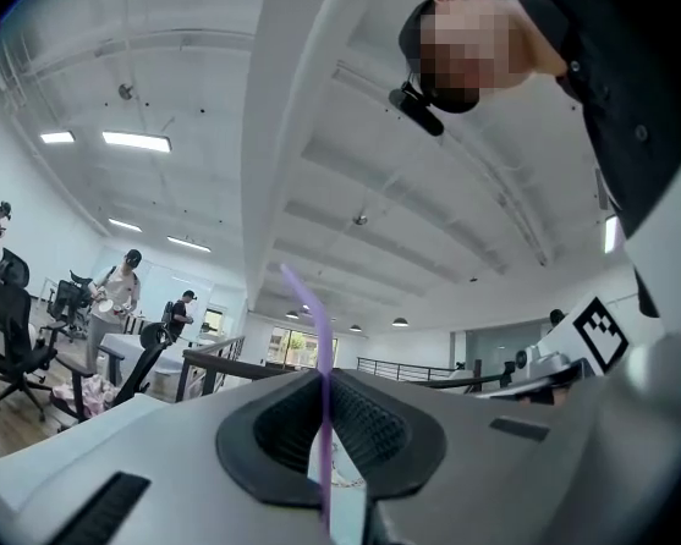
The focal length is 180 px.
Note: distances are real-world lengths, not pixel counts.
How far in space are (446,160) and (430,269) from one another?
318.1cm

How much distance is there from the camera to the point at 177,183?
2.814 meters

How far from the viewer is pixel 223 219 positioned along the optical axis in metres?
3.945

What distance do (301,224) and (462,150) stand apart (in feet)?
10.315

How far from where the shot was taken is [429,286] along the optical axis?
19.622 feet

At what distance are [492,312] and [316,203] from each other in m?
5.300

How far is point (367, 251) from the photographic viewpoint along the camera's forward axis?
457.6 centimetres

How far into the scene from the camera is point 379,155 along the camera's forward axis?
7.477 ft

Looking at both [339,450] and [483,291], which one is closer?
[339,450]

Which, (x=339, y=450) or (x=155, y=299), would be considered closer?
(x=339, y=450)

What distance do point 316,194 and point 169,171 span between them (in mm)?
2999

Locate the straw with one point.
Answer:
(323, 343)

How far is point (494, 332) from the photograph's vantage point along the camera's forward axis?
5.232 meters

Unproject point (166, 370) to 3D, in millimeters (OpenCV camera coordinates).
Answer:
(-1470, 828, 1051)

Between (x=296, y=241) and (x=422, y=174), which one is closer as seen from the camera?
(x=422, y=174)

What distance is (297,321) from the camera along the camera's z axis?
645.0 cm

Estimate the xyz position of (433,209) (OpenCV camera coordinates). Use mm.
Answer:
(1640, -1117, 3030)

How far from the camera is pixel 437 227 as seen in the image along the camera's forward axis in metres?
3.186
